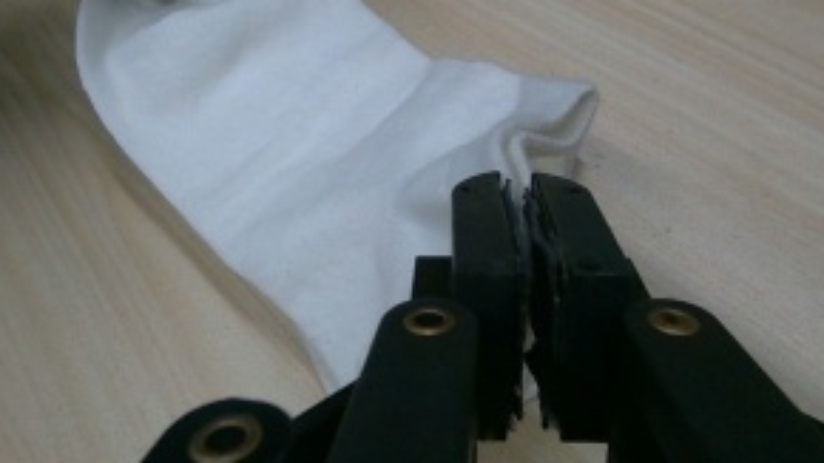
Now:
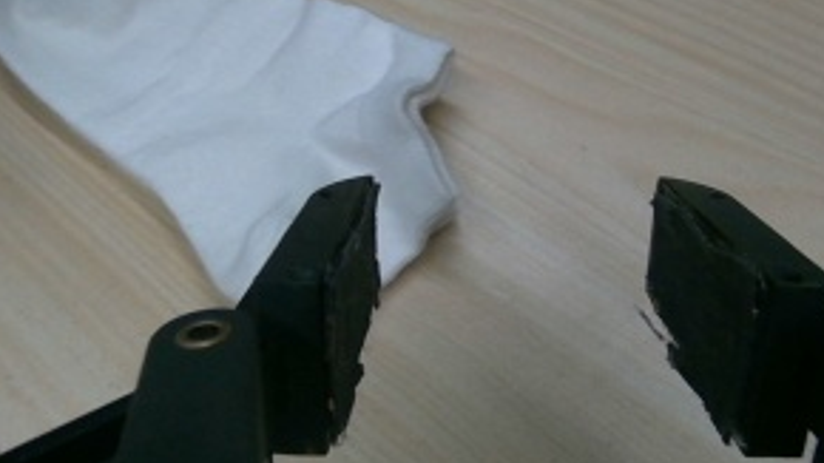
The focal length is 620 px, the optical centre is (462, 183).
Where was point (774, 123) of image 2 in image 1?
out of view
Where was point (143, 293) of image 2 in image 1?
hidden
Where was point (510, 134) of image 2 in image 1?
out of view
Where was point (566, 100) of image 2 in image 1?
out of view
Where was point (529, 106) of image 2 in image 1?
out of view
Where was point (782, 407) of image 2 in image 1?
on the gripper
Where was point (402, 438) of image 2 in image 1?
hidden
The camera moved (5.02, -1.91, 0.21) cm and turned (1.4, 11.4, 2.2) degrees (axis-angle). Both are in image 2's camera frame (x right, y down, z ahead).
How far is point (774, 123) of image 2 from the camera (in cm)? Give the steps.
Same point in image 1: out of view, so can't triangulate
Depth by eye ≈ 18.6 cm
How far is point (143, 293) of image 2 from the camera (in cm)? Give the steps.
Same point in image 1: hidden, so can't triangulate
Depth by eye ≈ 16.5 cm
